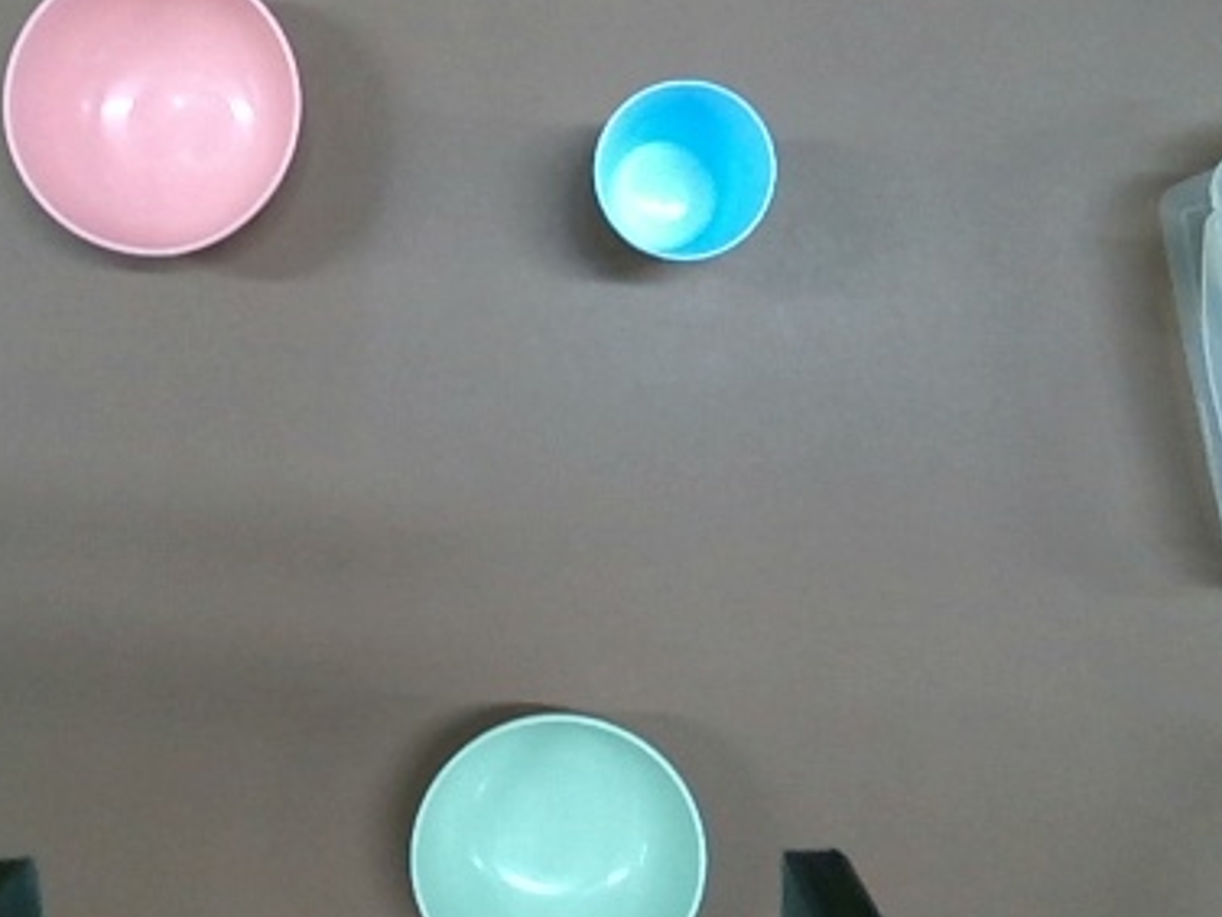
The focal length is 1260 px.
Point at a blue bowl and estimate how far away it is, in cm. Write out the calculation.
Location: (680, 164)
Edges: (596, 169), (775, 169)
Size in pixels = 775 − 596 = 179 px
True size ≈ 8.0 cm
Distance = focal length × true size ÷ size in pixels = 1260 × 8.0 ÷ 179 = 56.3 cm
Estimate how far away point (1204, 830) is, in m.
0.612
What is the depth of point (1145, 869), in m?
0.613
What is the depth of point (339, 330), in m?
0.610
